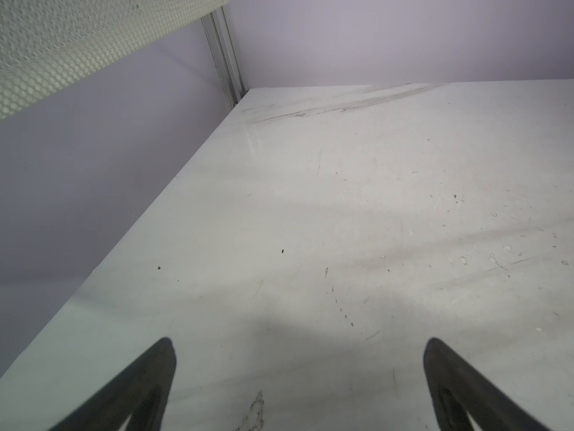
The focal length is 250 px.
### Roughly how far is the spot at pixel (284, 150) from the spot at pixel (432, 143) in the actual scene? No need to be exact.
About 7 inches apart.

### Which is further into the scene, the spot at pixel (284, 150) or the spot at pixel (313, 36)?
The spot at pixel (313, 36) is farther.

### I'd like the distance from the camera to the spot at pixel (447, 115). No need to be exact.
Approximately 11 inches.

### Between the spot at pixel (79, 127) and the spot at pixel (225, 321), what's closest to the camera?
That's the spot at pixel (225, 321).

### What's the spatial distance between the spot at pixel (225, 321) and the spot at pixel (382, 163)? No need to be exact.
About 8 inches apart.

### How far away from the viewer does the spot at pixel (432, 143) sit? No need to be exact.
10 inches or so.

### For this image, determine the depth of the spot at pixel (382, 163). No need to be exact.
Around 10 inches.

